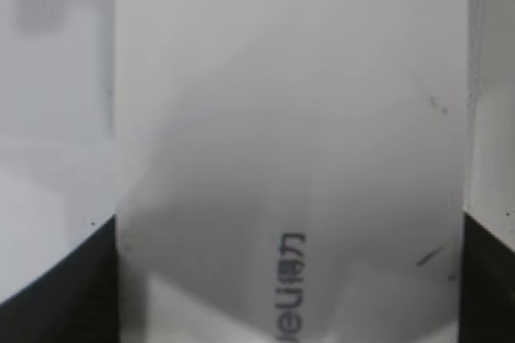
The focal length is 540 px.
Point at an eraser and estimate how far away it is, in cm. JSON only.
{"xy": [289, 99], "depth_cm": 9.4}
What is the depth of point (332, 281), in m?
0.10
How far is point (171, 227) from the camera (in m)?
0.10
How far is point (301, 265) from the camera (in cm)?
9.5
